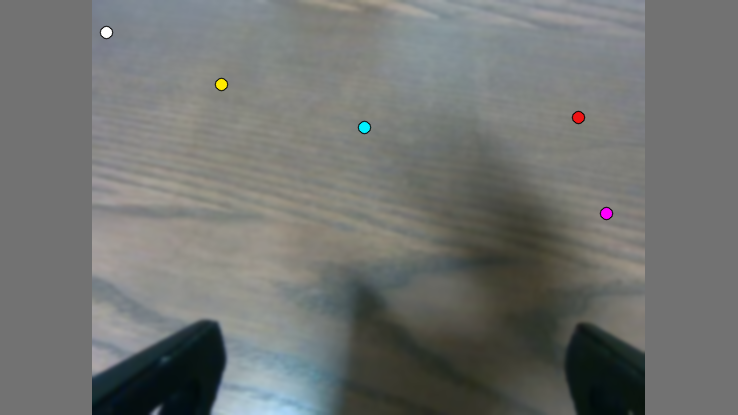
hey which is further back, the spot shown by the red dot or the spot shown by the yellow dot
The spot shown by the yellow dot

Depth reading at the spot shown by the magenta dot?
~20 cm

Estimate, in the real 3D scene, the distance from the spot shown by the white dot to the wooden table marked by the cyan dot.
~22 cm

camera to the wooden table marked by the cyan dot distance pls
~24 cm

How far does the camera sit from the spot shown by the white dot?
~30 cm

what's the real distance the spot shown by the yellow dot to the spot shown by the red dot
~24 cm

